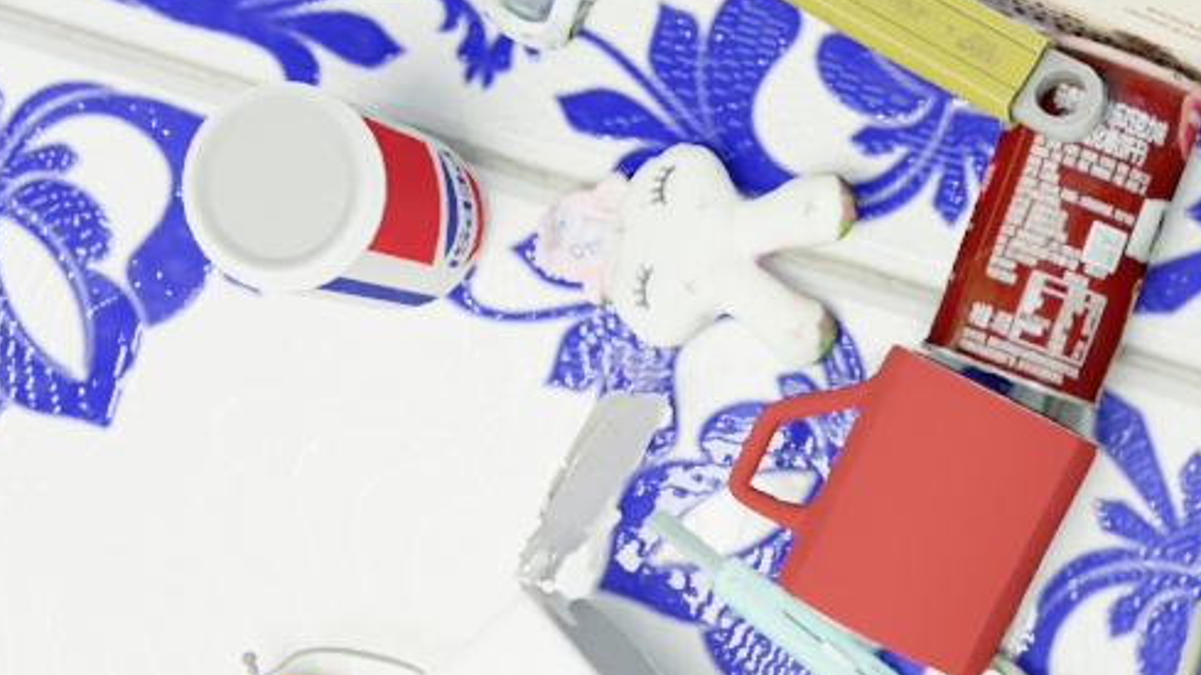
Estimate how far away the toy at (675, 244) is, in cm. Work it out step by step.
Edge pixels: (534, 262), (828, 311)
Real size ≈ 11.2 cm
Size in pixels = √((828 − 534)² + (311 − 262)²) = 298 px
Focal length ≈ 2250 px
Depth = focal length × real size / size in pixels = 2250 × 11.2 / 298 = 84.6 cm
